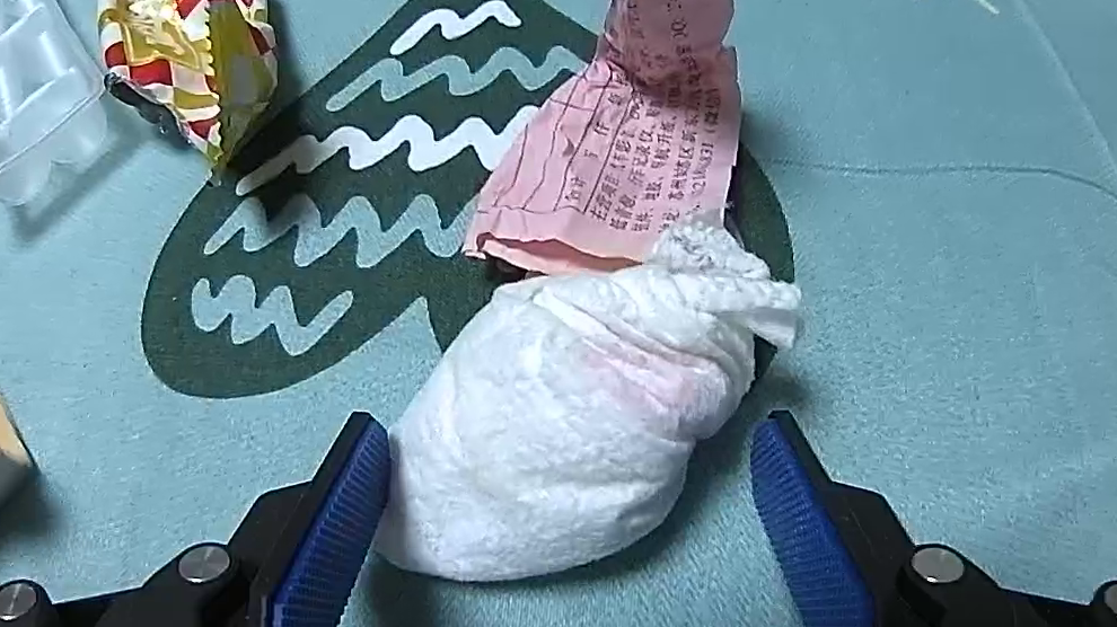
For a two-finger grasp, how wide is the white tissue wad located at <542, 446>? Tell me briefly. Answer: The white tissue wad located at <542, 446> is approximately 0.043 m in width.
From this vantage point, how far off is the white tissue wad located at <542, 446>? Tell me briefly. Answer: Measured from the camera, the white tissue wad located at <542, 446> is 0.101 m away.
